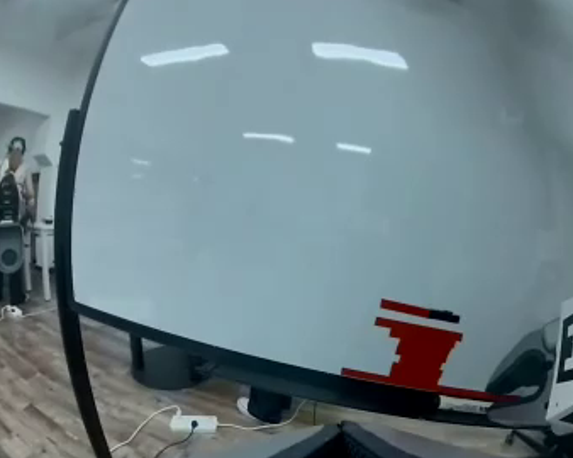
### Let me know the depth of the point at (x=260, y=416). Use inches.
Approx. 43.0 inches.

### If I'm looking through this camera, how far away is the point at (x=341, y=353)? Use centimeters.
Approx. 26.4 centimeters.

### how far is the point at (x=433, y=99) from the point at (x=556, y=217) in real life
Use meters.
Approx. 0.195 meters.

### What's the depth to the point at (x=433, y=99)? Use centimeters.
Approx. 24.7 centimeters.

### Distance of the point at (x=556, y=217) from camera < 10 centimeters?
No.

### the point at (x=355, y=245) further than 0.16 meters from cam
Yes.

